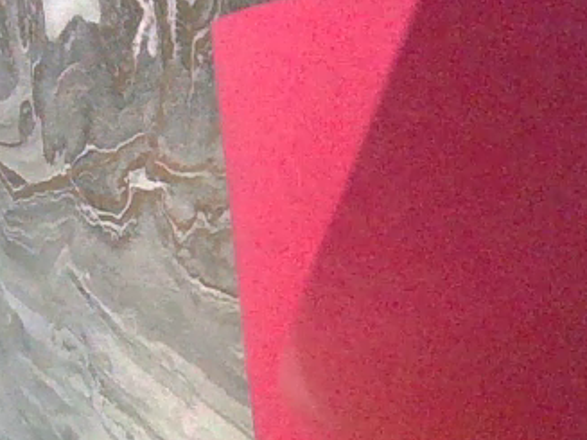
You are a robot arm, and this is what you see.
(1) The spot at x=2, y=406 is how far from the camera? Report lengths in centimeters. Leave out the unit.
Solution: 19.7
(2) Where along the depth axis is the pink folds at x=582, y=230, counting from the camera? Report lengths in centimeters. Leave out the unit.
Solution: 5.5
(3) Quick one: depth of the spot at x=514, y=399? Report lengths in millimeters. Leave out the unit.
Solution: 62
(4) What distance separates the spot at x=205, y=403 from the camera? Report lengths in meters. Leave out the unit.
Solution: 0.111
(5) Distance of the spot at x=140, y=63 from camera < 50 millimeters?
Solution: no
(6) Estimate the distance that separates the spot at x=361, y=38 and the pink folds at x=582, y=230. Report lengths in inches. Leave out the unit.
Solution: 1.1
